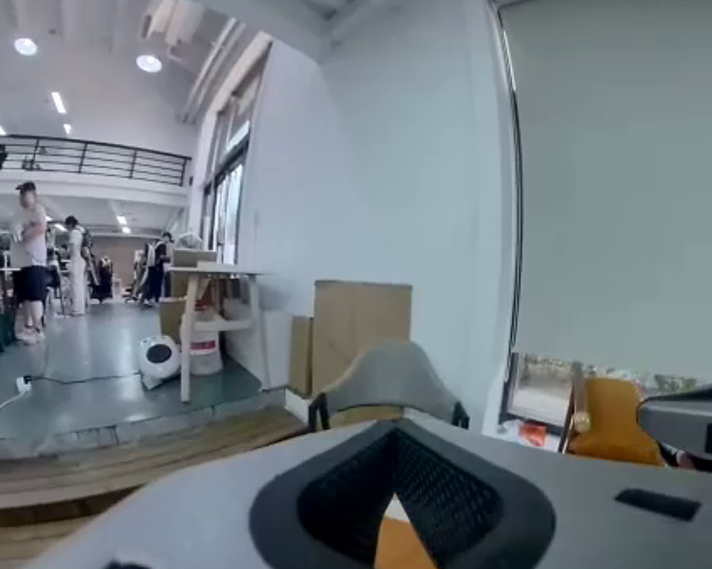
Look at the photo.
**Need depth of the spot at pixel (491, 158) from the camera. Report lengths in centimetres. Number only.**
76.9

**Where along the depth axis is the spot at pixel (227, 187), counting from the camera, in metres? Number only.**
3.947

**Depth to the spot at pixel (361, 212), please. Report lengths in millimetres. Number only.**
1242

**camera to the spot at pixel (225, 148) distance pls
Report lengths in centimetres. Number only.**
424.2

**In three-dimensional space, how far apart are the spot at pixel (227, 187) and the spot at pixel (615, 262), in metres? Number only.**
4.775

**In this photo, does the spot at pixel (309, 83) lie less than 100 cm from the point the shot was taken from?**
No

